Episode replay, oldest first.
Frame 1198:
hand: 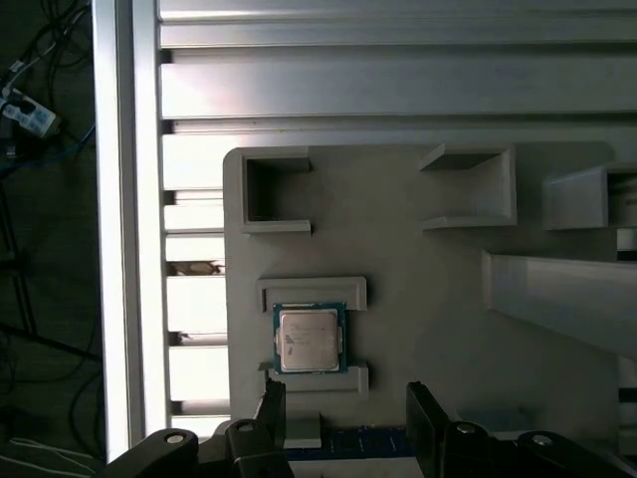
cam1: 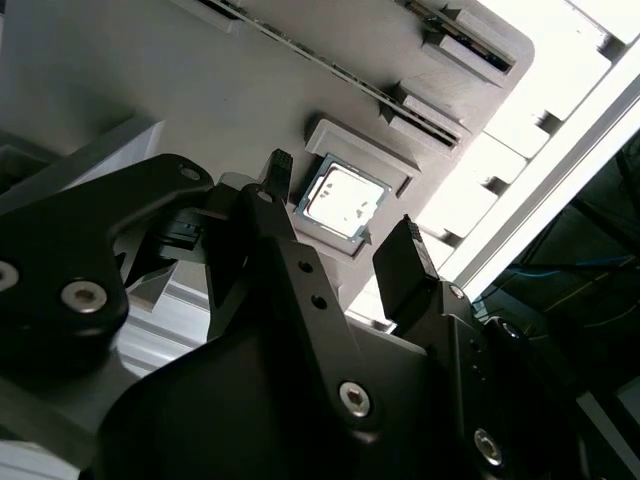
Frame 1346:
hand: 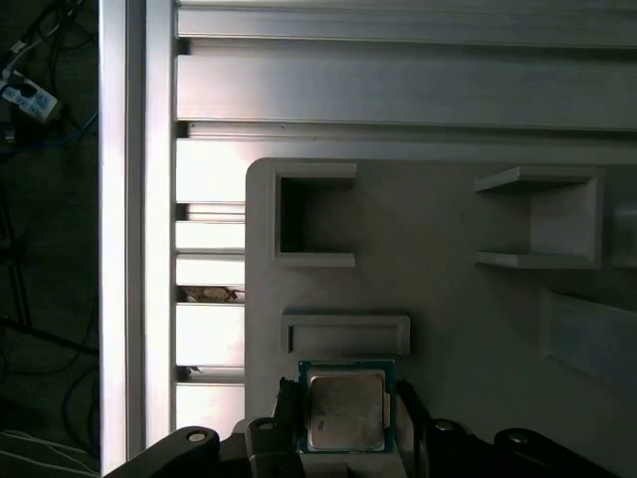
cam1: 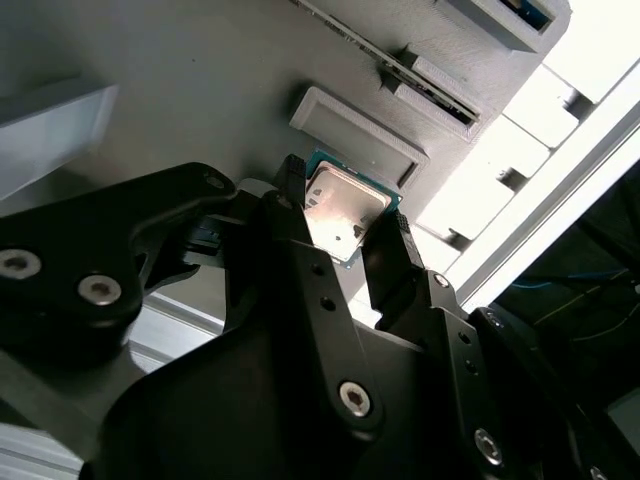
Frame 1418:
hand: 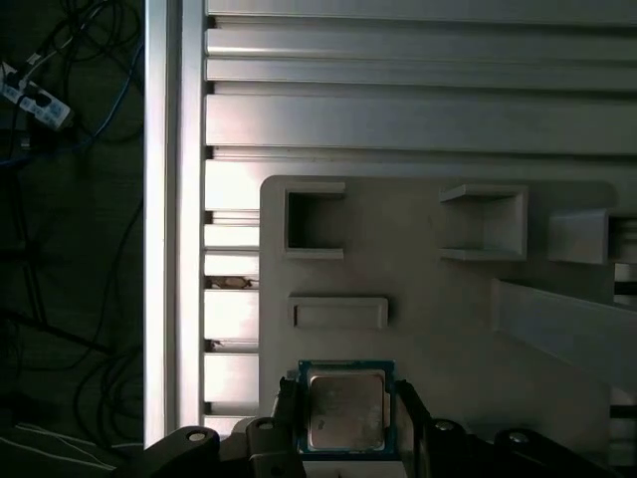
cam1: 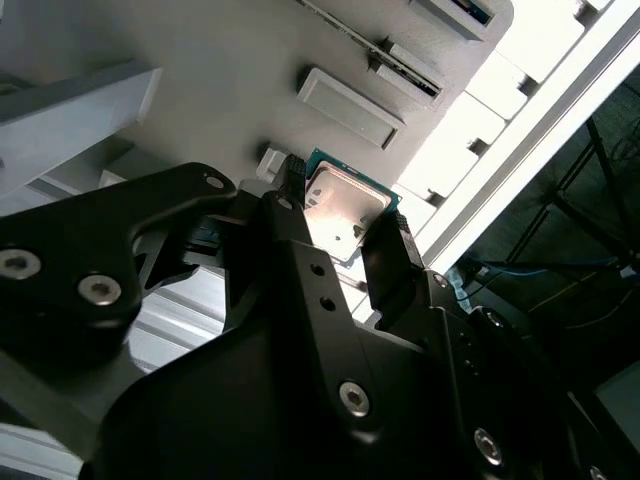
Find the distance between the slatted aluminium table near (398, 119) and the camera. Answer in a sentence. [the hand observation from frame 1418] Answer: The slatted aluminium table near (398, 119) is at a depth of 9.5 in.
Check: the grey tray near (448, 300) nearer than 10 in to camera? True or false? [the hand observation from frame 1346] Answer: True.
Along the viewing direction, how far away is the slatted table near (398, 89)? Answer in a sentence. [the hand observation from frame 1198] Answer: The range from the camera to the slatted table near (398, 89) is 8.7 in.
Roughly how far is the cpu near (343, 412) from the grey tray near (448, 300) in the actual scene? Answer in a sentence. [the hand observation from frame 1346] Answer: distance from the cpu near (343, 412) to the grey tray near (448, 300) is roughly 2.9 in
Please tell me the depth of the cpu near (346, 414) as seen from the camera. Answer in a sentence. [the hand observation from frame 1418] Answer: The cpu near (346, 414) appears at a camera distance of 5.8 in.
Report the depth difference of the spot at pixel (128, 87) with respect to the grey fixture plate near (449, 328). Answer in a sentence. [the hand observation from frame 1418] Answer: The depth gap between the grey fixture plate near (449, 328) and the farther spot at pixel (128, 87) is 32.4 in.
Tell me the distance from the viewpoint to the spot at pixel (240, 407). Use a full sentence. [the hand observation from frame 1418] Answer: The distance from the camera to the spot at pixel (240, 407) comes out to 9.7 in.
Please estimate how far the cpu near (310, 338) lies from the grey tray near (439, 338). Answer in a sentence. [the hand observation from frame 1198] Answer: The grey tray near (439, 338) lies at a distance from the cpu near (310, 338) of about 2.9 in.
